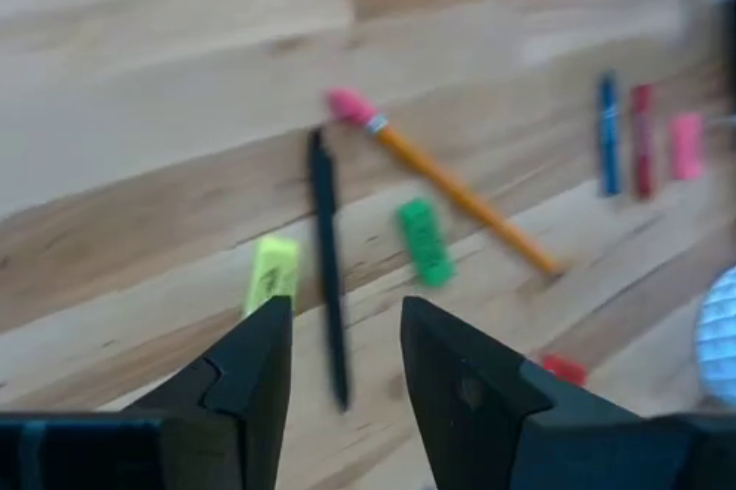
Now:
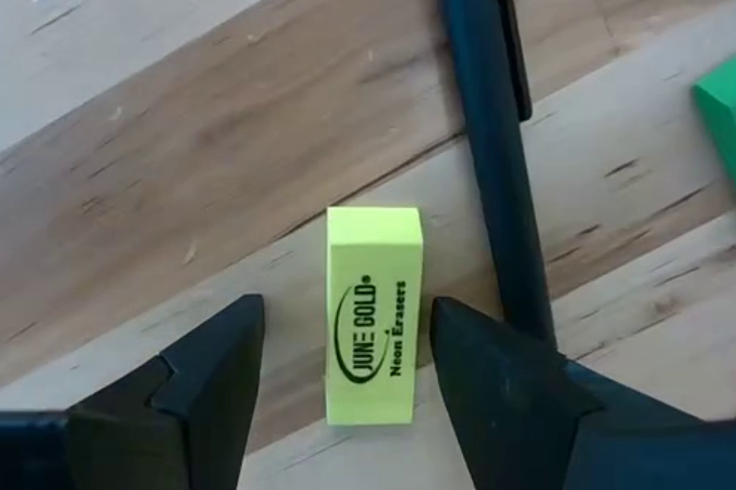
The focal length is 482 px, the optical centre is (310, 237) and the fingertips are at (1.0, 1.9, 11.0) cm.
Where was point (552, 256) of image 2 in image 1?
[345, 273]
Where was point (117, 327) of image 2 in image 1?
[137, 284]
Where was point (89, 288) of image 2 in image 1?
[131, 260]
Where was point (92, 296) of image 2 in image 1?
[132, 264]
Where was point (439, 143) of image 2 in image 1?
[303, 216]
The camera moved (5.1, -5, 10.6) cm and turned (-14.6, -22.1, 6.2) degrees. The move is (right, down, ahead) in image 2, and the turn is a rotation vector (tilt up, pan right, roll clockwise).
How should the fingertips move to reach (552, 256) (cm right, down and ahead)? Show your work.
In image 1: (345, 273)
Lens distortion: small
Without the rotation = (345, 273) rotated by (14.6, 22.1, -6.2) degrees = (548, 129)
Parallax in y = 129 - 256 = -127 px
Pixels from centre = 129 - 237 = -108 px
Depth = (focal length * move down - pixels from centre * move ahead) / parallax = (482 * (-5) - (-108) * 10.6) / (-127) = (-2410 - (-1144.8)) / (-127) = -1265.2 / (-127) = 10.0 cm
Right of the camera = (x - centre x) * depth / focal length = (552 - 310) * 10.0 / 482 = 5.0 cm
Down from the camera = (y - centre y) * depth / focal length = (256 - 237) * 10.0 / 482 = 0.4 cm
Offset = (right, down, depth) - fingertips = (5.0, 0.4, 10.0) - (1.0, 1.9, 11.0) = (4.0, -1.5, -1.0) cm
Between the fingers? maybe
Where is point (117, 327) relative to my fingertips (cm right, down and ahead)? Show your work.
In image 1: (137, 284)
Lens distortion: small
Without the rotation = (137, 284) rotated by (14.6, 22.1, -6.2) degrees = (329, 168)
Parallax in x = 329 - 117 = 212 px
Pixels from centre = 329 - 310 = 19 px
Depth = (focal length * move right - pixels from centre * move ahead) / parallax = (482 * 5.1 - 19 * 10.6) / 212 = (2458.2 - 201.4) / 212 = 2256.8 / 212 = 10.6 cm
Right of the camera = (x - centre x) * depth / focal length = (117 - 310) * 10.6 / 482 = -4.2 cm
Down from the camera = (y - centre y) * depth / focal length = (327 - 237) * 10.6 / 482 = 2.0 cm
Offset = (right, down, depth) - fingertips = (-4.2, 2.0, 10.6) - (1.0, 1.9, 11.0) = (-5.2, 0.1, -0.4) cm
Between the fingers? no
